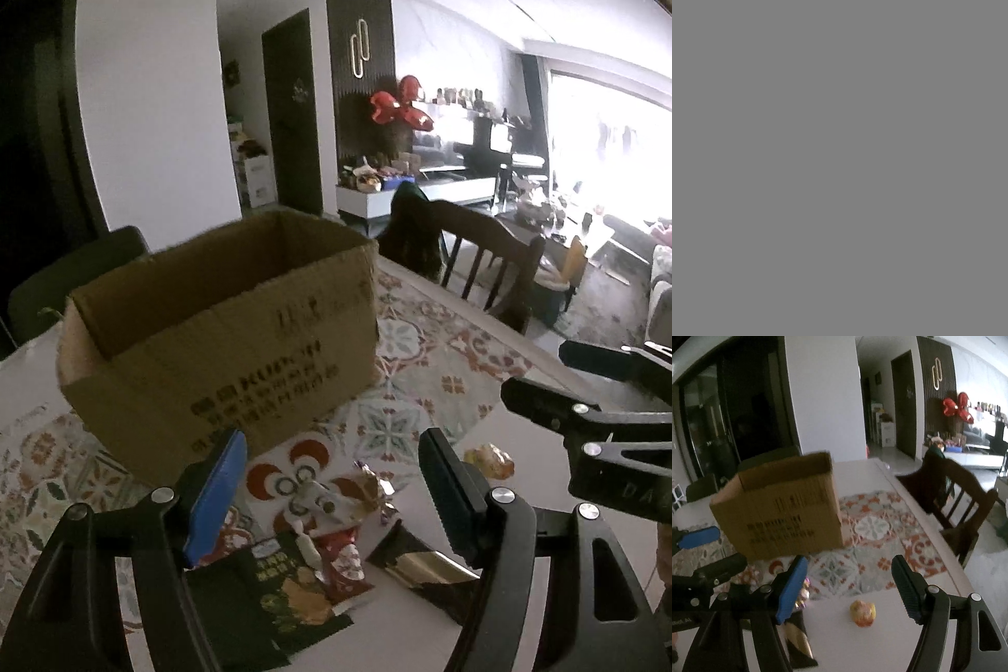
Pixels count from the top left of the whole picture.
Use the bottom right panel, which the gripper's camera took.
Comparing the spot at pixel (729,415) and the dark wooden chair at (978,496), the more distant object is the spot at pixel (729,415).
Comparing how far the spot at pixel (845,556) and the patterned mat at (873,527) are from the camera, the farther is the patterned mat at (873,527).
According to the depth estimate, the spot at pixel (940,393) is 1.635 meters from the camera.
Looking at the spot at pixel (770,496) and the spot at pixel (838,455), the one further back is the spot at pixel (838,455).
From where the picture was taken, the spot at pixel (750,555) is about 0.285 meters away.
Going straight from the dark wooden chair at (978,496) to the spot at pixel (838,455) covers 1.282 meters.
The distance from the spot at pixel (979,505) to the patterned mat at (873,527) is 0.312 meters.
